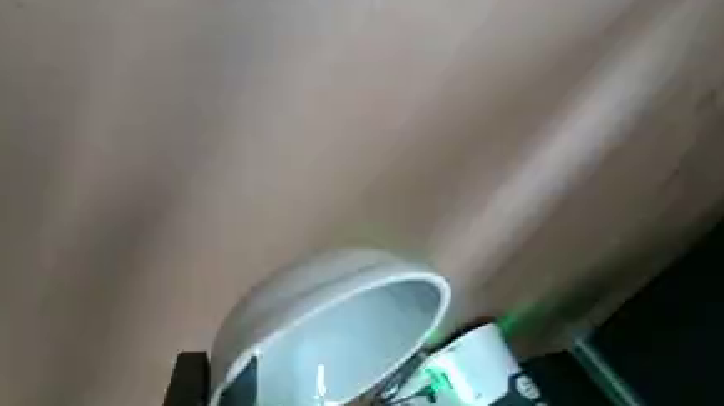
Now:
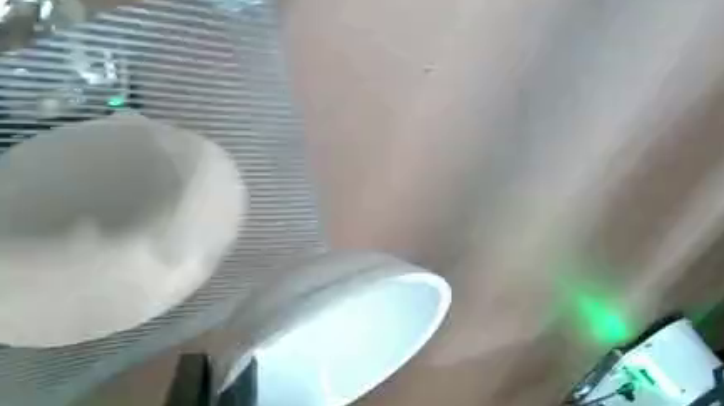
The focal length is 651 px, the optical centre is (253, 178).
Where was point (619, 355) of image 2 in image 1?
[423, 356]
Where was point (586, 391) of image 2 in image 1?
[394, 391]
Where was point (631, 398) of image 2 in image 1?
[432, 400]
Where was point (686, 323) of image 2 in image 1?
[493, 327]
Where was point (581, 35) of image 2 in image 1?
out of view
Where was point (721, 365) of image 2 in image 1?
[518, 371]
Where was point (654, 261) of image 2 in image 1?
[442, 263]
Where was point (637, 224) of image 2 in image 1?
[410, 222]
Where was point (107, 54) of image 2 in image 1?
out of view
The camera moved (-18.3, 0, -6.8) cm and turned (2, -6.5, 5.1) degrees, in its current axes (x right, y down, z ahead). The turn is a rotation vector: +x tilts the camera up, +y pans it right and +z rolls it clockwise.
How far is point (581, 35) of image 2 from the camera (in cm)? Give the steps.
Match in image 1: out of view, so can't triangulate
Depth by eye ≈ 43.1 cm
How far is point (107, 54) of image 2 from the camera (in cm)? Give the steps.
Match in image 1: out of view, so can't triangulate
Depth by eye ≈ 13.9 cm
